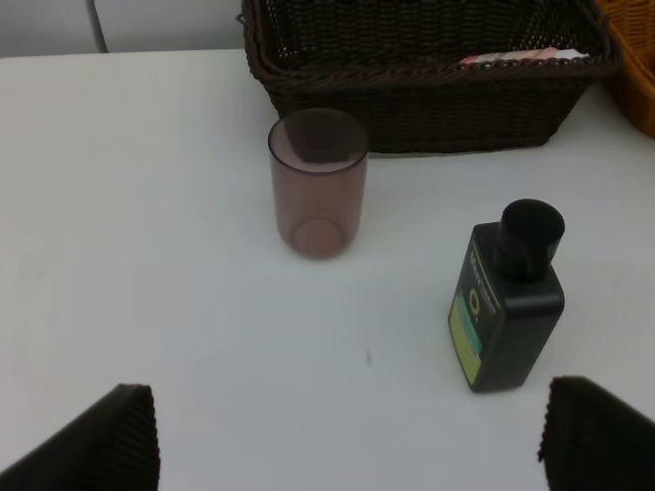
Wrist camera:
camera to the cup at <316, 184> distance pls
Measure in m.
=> I'd estimate 0.404 meters.
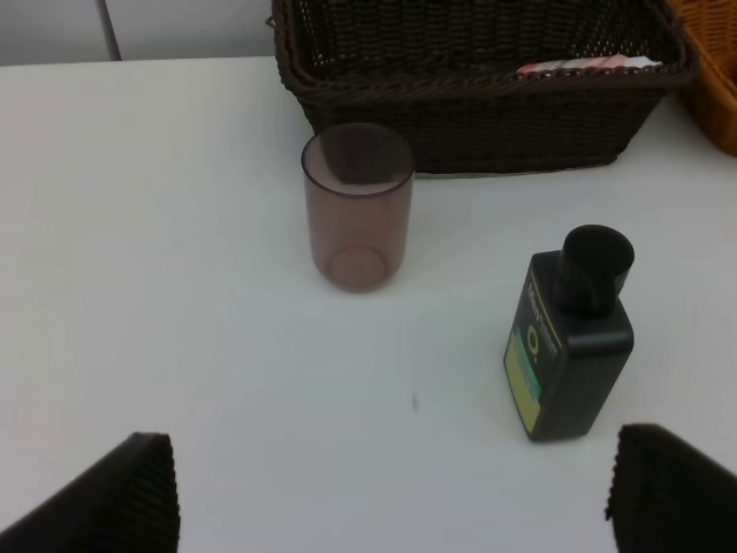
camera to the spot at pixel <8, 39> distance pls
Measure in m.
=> I'd estimate 0.630 meters.
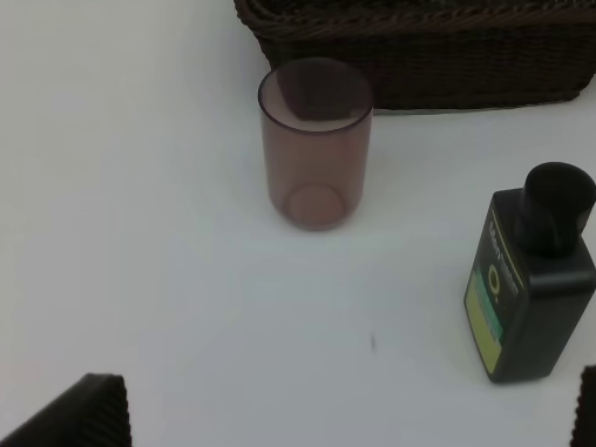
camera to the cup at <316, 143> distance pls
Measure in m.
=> I'd estimate 0.403 meters.
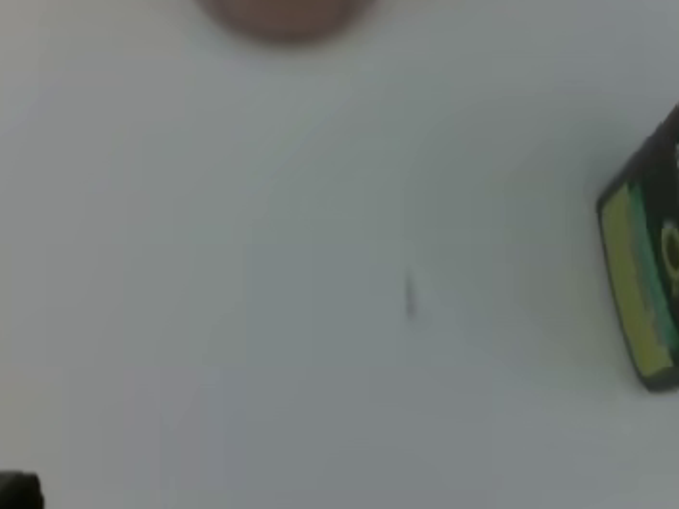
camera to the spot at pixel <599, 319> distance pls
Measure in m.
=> I'd estimate 0.348 meters.
